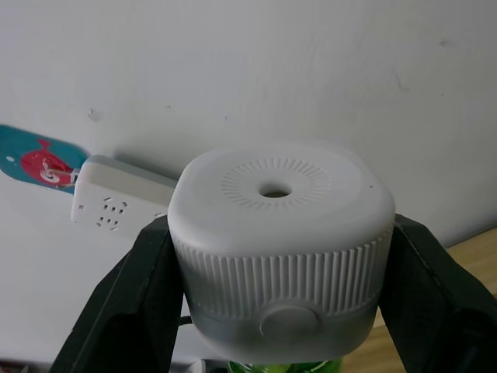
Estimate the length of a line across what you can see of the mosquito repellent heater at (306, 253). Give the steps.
True size ≈ 5.1 cm
Opposite edges: (176, 253), (388, 253)
Size in pixels = 388 − 176 = 212 px
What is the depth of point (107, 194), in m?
0.243
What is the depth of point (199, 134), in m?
0.236
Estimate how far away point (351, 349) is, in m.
0.081
